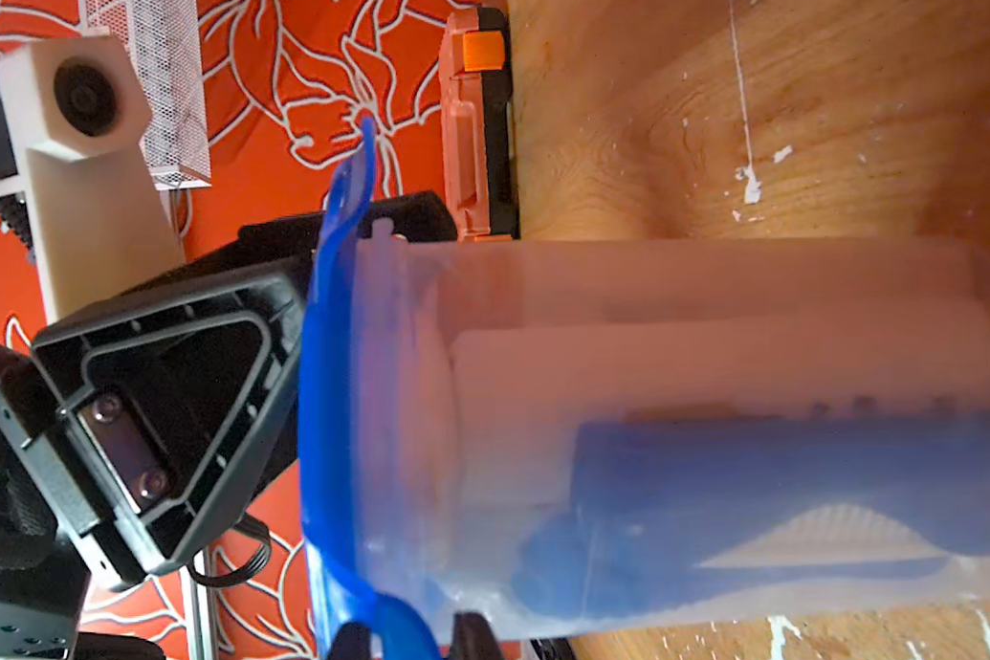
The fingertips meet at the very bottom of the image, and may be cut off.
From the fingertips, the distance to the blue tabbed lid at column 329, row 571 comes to 0.7in.
